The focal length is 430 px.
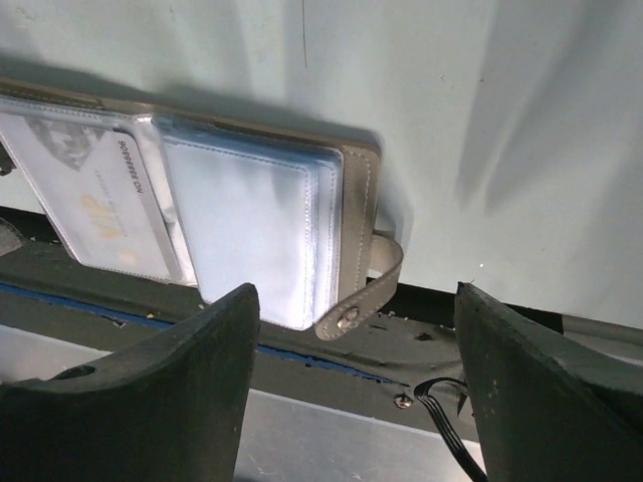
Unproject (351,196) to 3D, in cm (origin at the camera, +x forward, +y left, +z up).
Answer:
(15.6, -1.1, 1.6)

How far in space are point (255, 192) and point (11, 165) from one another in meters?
0.123

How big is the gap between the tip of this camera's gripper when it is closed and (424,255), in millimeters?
39

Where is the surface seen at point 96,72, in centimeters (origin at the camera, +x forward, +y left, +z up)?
(15.5, 7.7, 5.8)

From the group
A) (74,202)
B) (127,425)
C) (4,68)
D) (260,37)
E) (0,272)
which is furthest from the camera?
(0,272)

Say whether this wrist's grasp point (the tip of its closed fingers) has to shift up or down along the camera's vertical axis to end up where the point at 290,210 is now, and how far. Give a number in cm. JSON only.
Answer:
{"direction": "up", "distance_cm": 2.9}

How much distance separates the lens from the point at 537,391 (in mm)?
80

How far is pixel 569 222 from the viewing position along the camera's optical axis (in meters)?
0.140

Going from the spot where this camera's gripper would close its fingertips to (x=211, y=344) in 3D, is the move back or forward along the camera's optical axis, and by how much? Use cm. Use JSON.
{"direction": "back", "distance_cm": 4.5}

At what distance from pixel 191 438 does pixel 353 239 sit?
0.096 meters

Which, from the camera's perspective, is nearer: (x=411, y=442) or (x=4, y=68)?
(x=4, y=68)

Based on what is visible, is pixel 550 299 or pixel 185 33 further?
pixel 550 299

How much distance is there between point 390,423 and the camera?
0.938 feet

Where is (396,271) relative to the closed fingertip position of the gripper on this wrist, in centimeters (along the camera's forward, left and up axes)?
(1.8, -1.7, 0.6)

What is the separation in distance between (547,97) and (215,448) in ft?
0.416

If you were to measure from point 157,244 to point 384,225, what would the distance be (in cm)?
10.7

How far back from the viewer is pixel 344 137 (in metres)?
0.144

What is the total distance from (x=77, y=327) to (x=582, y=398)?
32.5cm

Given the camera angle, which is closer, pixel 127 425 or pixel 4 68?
pixel 127 425

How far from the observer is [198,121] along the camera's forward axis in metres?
0.155

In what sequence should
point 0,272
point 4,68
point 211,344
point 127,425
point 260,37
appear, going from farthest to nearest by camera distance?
point 0,272 → point 4,68 → point 260,37 → point 211,344 → point 127,425

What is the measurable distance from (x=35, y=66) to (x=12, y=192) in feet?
0.292

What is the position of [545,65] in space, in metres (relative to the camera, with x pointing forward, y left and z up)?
(0.109, -0.059, 0.046)

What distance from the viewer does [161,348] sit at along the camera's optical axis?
9.2 cm

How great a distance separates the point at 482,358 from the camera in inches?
4.54

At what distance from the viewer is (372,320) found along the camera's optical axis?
0.694 ft

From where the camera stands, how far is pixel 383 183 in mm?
152
